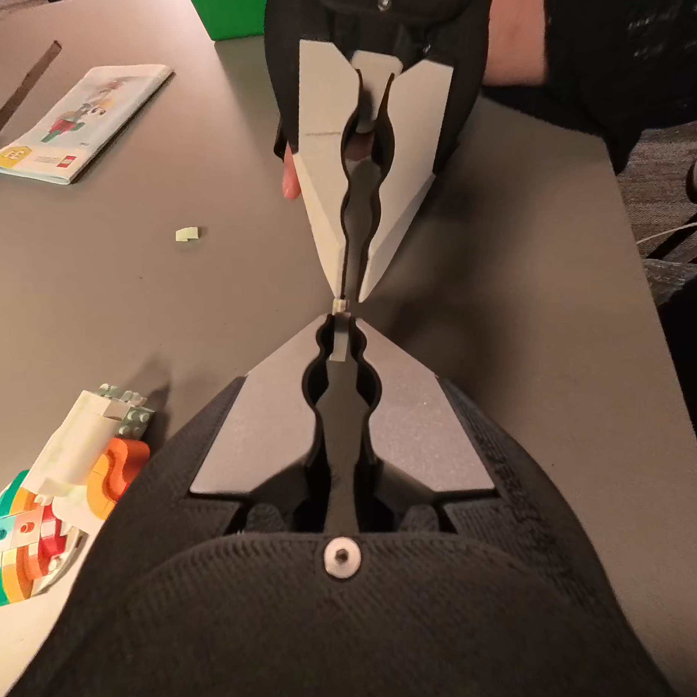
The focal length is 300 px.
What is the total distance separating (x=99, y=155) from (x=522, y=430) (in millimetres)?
419

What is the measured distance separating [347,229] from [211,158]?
0.500ft

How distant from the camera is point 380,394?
9.1cm

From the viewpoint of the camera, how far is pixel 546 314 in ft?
0.55

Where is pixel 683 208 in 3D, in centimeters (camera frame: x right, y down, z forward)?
(113.5, -47.1, 104.3)

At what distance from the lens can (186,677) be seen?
0.04 metres

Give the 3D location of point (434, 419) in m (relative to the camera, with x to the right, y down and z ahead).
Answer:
(0.023, 0.019, 0.082)

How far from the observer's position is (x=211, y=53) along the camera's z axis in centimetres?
33.3

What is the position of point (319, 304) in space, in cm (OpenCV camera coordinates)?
(-1.8, -2.8, 19.1)

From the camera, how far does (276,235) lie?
219mm

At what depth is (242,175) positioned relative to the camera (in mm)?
249

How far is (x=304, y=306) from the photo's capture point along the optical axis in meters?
0.19

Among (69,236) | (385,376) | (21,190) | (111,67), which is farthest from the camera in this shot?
(111,67)

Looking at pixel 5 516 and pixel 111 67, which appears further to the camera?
pixel 111 67

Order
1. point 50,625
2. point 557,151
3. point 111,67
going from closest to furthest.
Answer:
1. point 50,625
2. point 557,151
3. point 111,67

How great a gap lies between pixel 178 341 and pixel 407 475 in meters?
0.18

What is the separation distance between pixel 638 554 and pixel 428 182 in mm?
177

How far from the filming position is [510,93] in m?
0.23

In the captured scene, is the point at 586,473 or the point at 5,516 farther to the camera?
the point at 5,516

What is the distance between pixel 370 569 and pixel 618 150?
0.31 m

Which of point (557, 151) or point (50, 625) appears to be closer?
point (50, 625)

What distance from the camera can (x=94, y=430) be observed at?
0.15 metres

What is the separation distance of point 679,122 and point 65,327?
0.46 meters
